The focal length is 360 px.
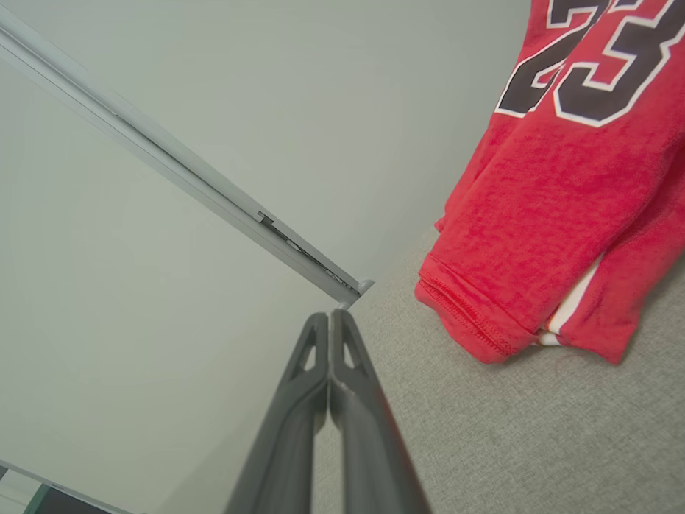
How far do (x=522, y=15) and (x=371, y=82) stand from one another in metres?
0.262

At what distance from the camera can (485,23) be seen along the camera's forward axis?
0.636m

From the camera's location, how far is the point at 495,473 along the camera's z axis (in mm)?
178

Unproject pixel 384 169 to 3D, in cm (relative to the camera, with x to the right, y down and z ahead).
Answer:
(7.6, -16.4, 71.0)

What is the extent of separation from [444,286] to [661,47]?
0.519ft

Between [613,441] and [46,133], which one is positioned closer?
[613,441]

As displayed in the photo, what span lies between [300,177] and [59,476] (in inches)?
42.70

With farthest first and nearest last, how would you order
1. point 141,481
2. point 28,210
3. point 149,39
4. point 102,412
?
point 141,481, point 102,412, point 28,210, point 149,39

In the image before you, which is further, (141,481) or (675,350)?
(141,481)

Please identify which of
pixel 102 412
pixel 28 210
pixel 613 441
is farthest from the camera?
pixel 102 412

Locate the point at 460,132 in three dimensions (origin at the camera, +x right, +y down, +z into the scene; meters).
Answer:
(0.212, -0.227, 0.698)

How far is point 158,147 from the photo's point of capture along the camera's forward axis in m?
0.663

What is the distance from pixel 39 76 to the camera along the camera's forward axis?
600 millimetres

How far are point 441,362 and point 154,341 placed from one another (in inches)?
29.63

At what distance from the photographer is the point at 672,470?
13.3 cm

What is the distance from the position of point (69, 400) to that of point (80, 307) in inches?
11.17

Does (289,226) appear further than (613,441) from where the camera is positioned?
Yes

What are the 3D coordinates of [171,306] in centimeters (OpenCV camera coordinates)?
(-37.9, 10.9, 77.3)

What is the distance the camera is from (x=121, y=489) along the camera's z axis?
0.965m

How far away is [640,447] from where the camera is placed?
0.145m

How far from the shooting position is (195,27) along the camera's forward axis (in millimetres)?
598

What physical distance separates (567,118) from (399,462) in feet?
0.686

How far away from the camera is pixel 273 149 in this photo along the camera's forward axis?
67.7 centimetres
